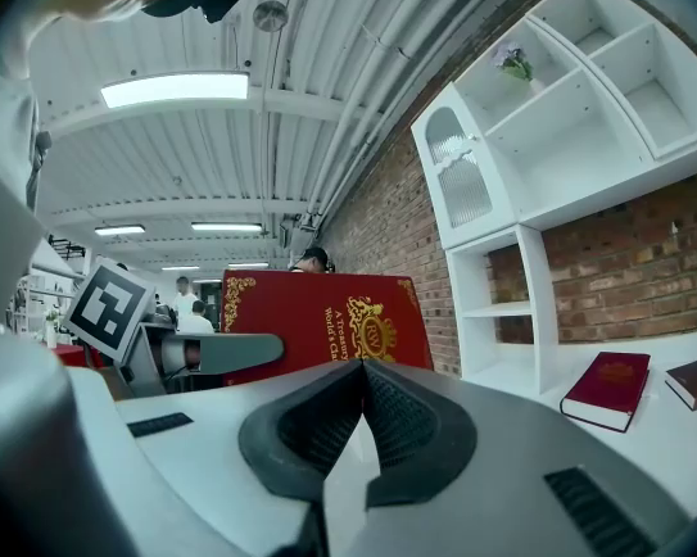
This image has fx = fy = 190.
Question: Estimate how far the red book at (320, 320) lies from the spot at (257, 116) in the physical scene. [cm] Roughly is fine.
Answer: around 228 centimeters

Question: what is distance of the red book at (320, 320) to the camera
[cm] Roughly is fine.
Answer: around 22 centimeters

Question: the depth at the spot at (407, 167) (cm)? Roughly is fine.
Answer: around 131 centimeters

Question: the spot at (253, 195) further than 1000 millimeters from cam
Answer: yes

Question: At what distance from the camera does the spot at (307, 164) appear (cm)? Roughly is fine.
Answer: around 232 centimeters

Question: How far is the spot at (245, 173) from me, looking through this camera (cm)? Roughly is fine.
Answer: around 236 centimeters

